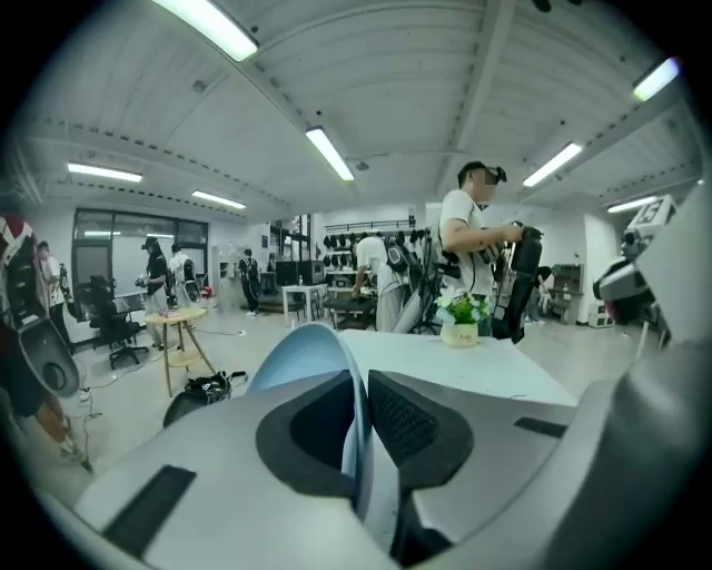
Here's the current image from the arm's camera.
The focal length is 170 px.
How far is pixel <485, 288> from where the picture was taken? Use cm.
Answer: 77.8 centimetres
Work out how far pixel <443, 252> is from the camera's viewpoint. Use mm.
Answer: 833 millimetres
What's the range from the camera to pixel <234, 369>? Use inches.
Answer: 60.0 inches
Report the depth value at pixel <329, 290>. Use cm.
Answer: 359.0 centimetres
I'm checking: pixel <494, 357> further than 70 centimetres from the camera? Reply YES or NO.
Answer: NO
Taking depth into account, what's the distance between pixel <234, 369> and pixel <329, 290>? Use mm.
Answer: 2364 millimetres
